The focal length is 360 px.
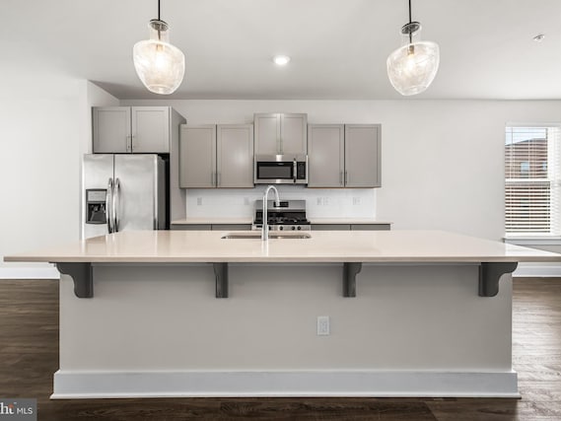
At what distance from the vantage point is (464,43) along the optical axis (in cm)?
327

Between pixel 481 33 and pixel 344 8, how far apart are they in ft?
4.22

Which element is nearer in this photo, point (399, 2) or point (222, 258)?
point (222, 258)

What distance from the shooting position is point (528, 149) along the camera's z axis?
5.13 metres

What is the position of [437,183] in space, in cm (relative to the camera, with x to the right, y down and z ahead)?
(220, -37, 507)

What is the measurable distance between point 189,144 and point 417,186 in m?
3.15

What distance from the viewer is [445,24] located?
2909 millimetres

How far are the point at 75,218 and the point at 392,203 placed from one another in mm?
4523

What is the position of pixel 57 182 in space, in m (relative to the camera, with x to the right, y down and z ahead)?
(-3.18, -0.39, 5.20)

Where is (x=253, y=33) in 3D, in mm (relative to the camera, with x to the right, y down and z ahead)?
(-226, -1505, 3073)

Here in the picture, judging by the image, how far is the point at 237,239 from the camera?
7.79 feet

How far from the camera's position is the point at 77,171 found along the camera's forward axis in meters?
5.18

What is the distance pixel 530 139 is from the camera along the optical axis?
5.12 meters

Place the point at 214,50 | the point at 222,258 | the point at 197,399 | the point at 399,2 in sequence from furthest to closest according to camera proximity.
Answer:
the point at 214,50 → the point at 399,2 → the point at 197,399 → the point at 222,258

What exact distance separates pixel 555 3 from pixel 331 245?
2.48 metres

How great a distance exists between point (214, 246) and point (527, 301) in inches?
147

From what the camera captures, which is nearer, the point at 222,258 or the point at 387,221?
the point at 222,258

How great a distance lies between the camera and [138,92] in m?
4.67

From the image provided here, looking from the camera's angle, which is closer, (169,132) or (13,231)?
(169,132)

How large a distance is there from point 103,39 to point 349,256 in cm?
297

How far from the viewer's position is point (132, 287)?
6.76 ft

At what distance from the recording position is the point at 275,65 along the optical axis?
377cm

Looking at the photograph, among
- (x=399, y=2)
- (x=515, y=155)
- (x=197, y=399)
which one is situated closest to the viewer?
(x=197, y=399)
